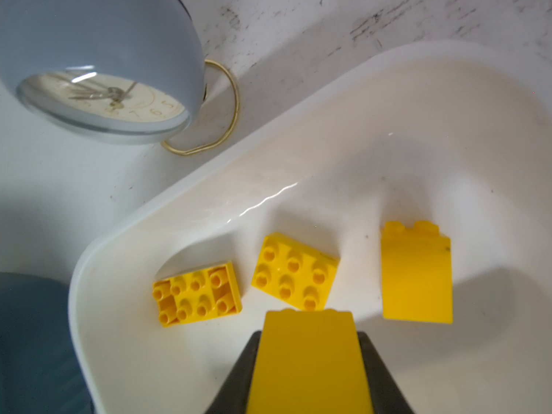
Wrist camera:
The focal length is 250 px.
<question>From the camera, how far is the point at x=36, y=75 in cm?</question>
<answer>about 11.7 centimetres</answer>
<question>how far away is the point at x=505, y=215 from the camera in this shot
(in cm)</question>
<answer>about 11.5 centimetres</answer>
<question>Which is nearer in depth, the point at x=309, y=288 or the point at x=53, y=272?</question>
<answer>the point at x=309, y=288</answer>
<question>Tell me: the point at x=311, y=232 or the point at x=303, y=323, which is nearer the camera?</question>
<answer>the point at x=303, y=323</answer>
